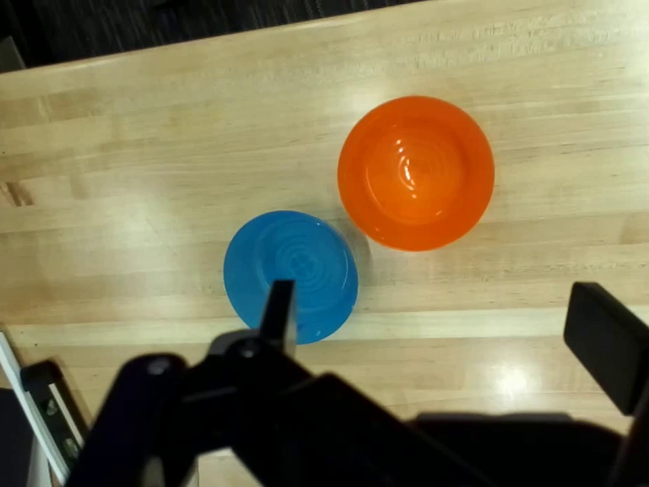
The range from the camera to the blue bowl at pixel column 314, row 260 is 459 mm.
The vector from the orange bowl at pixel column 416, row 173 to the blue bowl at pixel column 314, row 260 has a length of 122 mm.
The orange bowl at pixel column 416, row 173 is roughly 127 mm across.
